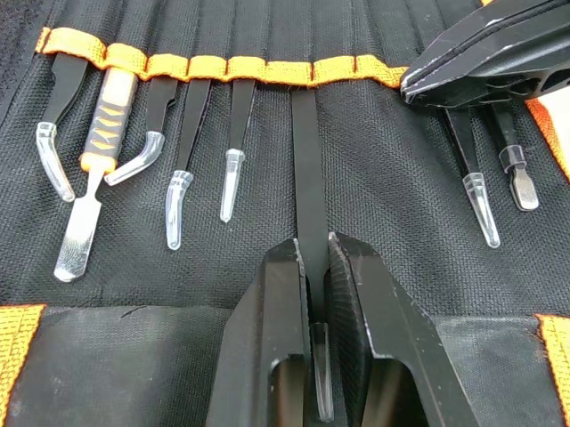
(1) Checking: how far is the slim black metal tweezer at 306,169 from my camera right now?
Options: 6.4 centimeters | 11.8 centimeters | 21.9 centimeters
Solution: 11.8 centimeters
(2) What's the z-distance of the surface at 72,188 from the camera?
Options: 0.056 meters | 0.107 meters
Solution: 0.107 meters
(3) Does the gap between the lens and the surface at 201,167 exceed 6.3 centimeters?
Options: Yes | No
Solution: Yes
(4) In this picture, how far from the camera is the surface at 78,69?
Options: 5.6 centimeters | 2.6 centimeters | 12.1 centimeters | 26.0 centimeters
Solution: 12.1 centimeters
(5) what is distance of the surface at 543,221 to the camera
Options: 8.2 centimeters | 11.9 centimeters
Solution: 11.9 centimeters
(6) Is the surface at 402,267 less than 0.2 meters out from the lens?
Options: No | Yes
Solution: Yes
